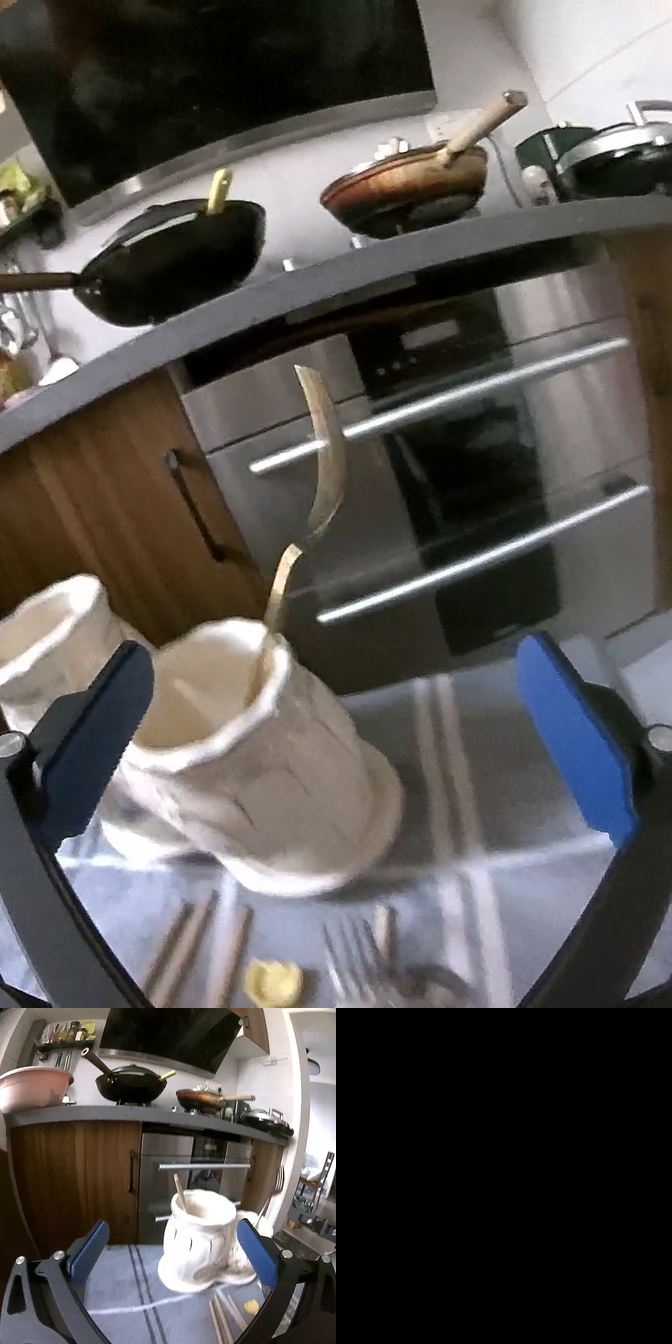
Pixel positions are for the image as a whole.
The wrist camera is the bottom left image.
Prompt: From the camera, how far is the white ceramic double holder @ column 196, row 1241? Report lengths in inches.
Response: About 6.6 in.

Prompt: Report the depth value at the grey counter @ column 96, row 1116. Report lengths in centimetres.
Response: About 40.4 cm.

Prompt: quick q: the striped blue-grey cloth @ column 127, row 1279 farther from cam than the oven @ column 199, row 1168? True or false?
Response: False.

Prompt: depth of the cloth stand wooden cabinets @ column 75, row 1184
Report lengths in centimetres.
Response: About 46.2 cm.

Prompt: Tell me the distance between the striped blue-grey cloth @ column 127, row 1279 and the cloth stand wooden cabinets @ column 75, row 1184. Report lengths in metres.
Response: About 0.367 m.

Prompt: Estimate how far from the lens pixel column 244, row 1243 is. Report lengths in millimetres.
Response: About 92 mm.

